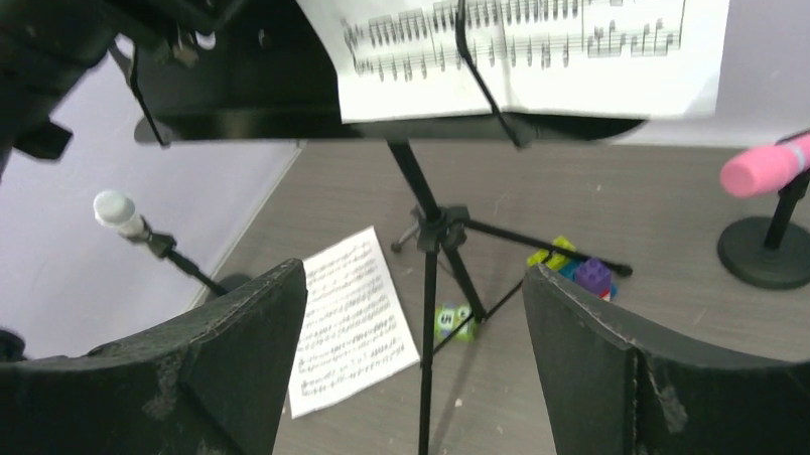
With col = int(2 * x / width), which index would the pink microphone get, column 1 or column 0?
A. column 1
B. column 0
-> A.
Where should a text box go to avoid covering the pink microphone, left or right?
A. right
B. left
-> B.
